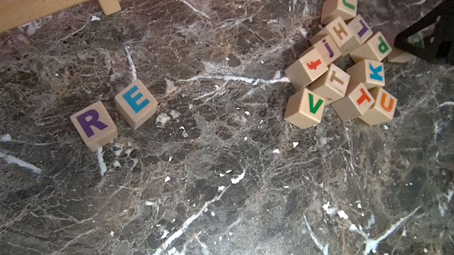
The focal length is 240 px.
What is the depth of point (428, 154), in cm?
34.9
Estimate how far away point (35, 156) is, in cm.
22.3
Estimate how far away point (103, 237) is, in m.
0.228
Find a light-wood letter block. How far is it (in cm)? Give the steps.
Location: (93, 123)
Endpoints: (80, 134), (110, 117)
Size in the image = sqrt((110 - 80)^2 + (134 - 117)^2) = 34 px
Actual size: about 2.9 cm
Distance = focal length * actual size / size in the image = 240 * 2.9 / 34 = 20.5 cm
